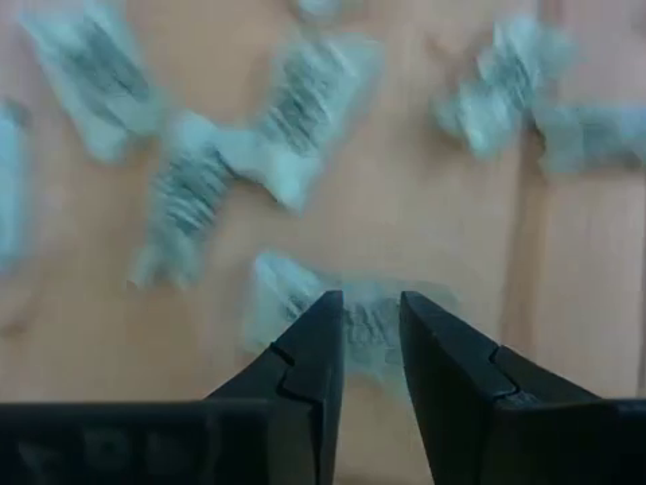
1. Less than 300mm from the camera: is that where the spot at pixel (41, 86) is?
Yep
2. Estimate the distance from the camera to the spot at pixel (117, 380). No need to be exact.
121mm
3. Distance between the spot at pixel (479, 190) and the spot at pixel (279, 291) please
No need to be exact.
69mm
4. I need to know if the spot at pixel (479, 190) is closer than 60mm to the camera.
Nope
